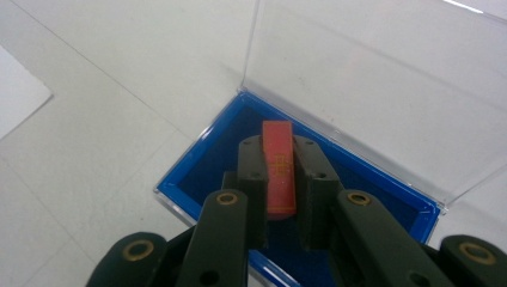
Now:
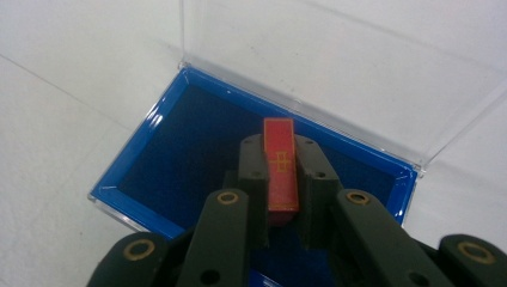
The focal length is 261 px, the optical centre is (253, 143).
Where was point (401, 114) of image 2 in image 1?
[431, 153]
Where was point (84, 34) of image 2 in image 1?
[159, 52]
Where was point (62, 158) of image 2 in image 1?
[133, 154]
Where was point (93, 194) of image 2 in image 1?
[159, 188]
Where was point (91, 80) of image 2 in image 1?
[161, 92]
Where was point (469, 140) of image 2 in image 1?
[497, 187]
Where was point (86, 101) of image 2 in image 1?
[156, 109]
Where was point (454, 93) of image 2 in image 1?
[487, 141]
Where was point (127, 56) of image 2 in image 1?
[192, 75]
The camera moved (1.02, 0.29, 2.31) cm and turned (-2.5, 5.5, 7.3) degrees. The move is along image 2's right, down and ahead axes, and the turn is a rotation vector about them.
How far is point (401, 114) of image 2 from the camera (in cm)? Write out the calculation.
In image 1: (431, 153)
Lens distortion: small
Without the rotation = (431, 153) rotated by (2.5, -5.5, -7.3) degrees = (396, 122)
Parallax in y = 122 - 114 = 8 px, too small to triangulate
Depth ≈ 15.2 cm
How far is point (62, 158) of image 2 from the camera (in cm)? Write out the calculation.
In image 1: (133, 154)
Lens distortion: small
Without the rotation = (133, 154) rotated by (2.5, -5.5, -7.3) degrees = (103, 160)
Parallax in x = 103 - 62 = 41 px
Pixels from centre = 103 - 253 = -150 px
Depth = (focal length * move right - pixels from centre * move ahead) / parallax = (261 * 1.02 - (-150) * 2.31) / 41 = (266.22 - (-346.5)) / 41 = 612.72 / 41 = 14.9 cm
